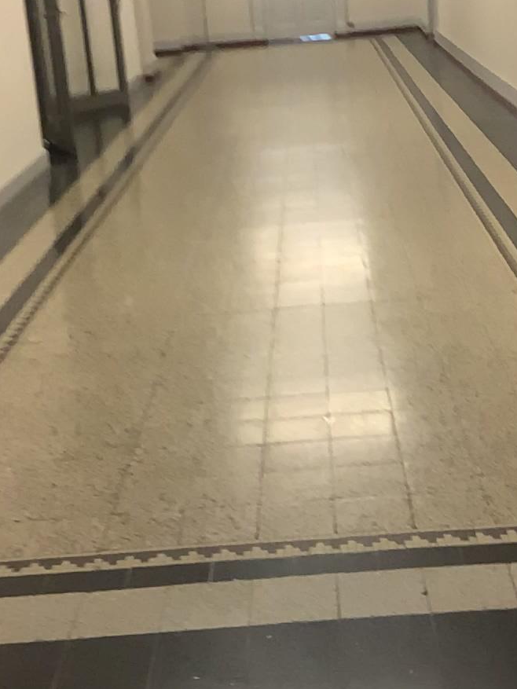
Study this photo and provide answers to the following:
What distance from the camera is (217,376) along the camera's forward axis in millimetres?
4380

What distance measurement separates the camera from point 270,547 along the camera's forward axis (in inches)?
125

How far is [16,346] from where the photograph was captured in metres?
4.90

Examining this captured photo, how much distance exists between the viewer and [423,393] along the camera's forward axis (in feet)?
13.5

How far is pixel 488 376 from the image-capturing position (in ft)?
13.9

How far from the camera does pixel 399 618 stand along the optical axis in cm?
284

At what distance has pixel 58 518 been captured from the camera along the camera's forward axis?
3449 mm
